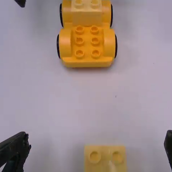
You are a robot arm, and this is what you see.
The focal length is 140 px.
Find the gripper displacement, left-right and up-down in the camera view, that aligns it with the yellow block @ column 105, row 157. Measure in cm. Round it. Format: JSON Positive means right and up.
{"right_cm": 1, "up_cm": -2}

